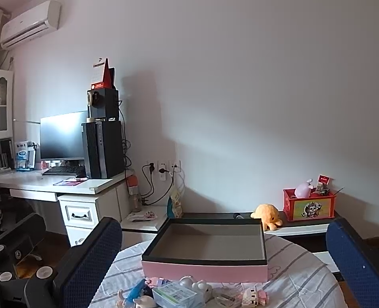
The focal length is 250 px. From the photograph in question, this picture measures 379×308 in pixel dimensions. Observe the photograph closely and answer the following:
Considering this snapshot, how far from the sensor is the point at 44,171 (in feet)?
6.21

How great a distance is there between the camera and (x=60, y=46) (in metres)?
1.88

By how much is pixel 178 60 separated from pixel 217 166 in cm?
81.3

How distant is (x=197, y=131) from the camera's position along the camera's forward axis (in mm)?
1705

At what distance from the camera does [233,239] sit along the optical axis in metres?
0.67

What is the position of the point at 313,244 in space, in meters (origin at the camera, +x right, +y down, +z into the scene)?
(0.733, 0.558, 1.271)

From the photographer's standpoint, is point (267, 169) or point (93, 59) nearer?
point (267, 169)

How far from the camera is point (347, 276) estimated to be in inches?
3.19

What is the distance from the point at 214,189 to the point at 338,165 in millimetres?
922

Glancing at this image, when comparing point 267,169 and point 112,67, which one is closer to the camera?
point 267,169

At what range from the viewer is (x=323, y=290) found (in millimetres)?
383

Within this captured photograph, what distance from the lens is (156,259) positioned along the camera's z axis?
50.9cm

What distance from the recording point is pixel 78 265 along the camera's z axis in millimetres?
82

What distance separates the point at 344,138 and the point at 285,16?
1.01 m

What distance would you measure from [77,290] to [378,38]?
2.21 m

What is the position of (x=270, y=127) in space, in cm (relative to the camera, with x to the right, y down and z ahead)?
(55.2, -17.7, 160.6)

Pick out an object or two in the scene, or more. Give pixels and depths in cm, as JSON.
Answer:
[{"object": "pink box", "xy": [205, 269], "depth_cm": 48.2}]

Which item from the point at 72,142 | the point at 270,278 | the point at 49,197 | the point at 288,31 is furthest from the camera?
the point at 72,142
